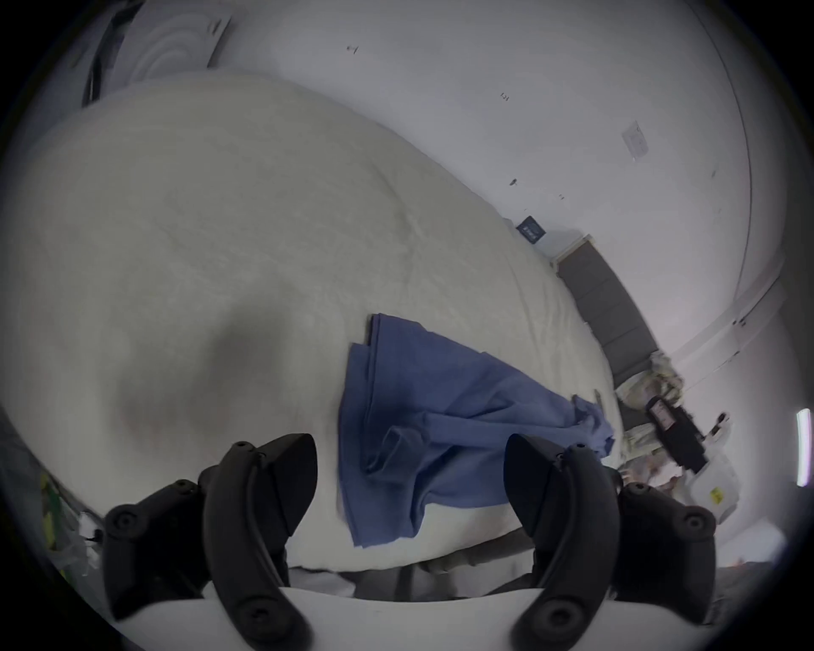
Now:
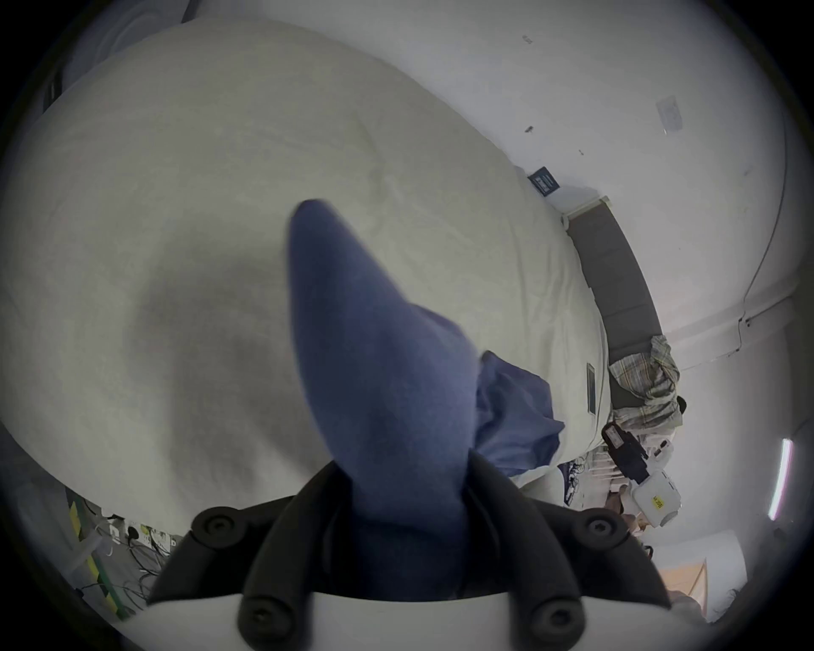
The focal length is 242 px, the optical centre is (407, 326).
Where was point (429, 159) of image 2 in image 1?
[437, 207]
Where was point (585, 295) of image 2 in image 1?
[581, 327]
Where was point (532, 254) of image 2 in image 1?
[530, 289]
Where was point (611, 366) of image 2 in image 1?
[616, 390]
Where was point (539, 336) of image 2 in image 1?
[548, 358]
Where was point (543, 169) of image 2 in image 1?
[529, 218]
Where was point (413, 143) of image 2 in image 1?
[423, 193]
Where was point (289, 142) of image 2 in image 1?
[329, 179]
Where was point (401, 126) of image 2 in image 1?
[411, 178]
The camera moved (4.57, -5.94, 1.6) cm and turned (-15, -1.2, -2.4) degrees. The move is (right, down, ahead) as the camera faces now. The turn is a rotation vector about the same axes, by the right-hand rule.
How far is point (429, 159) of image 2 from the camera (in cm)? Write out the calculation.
Match in image 1: (437, 207)
Lens distortion: too large to triangulate
Estimated depth ≈ 36.9 cm
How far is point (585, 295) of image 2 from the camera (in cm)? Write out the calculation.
Match in image 1: (581, 327)
Lens distortion: too large to triangulate
Estimated depth ≈ 80.8 cm
